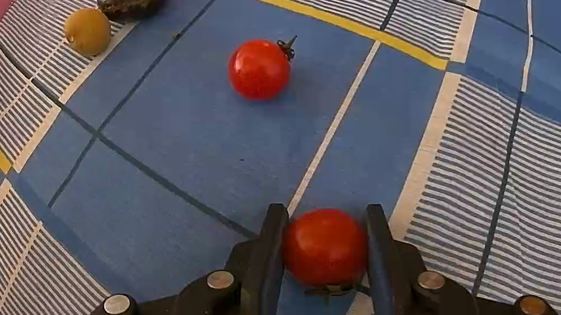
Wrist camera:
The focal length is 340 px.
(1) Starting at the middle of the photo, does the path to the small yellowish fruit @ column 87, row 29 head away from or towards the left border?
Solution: towards
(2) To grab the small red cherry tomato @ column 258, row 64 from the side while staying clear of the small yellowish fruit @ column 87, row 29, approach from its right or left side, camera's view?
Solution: right
